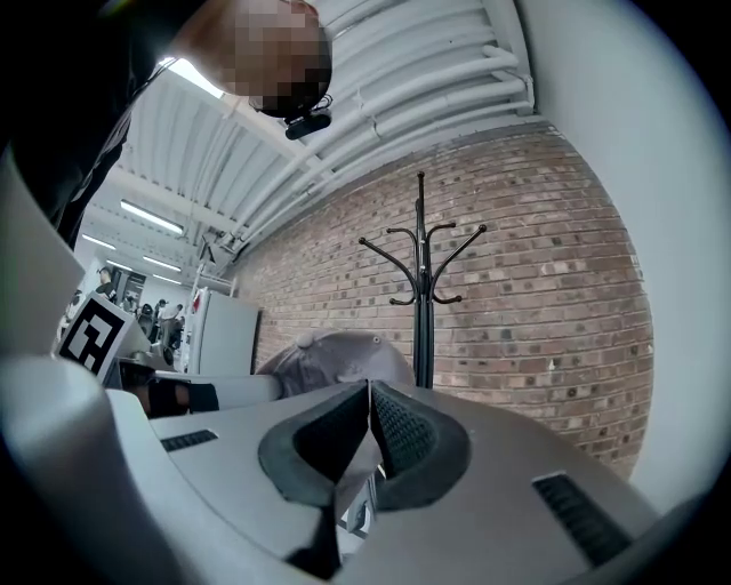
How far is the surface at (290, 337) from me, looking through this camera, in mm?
roughly 1229 millimetres
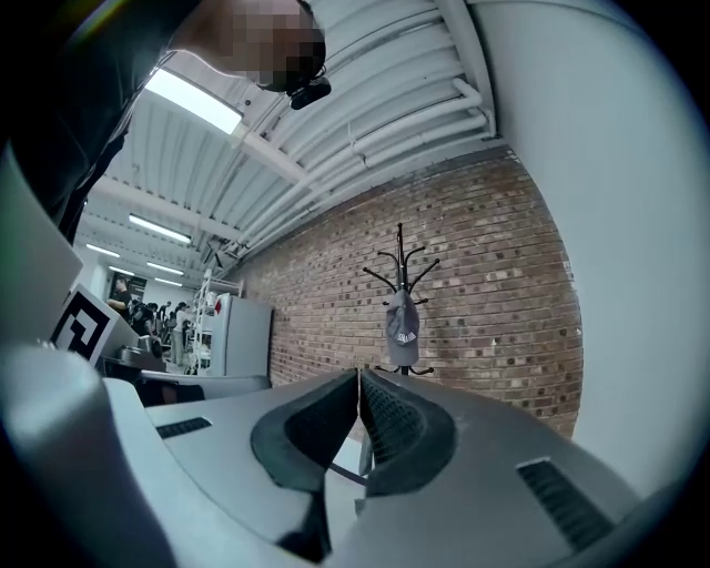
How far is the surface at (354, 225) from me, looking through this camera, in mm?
roughly 1512 millimetres
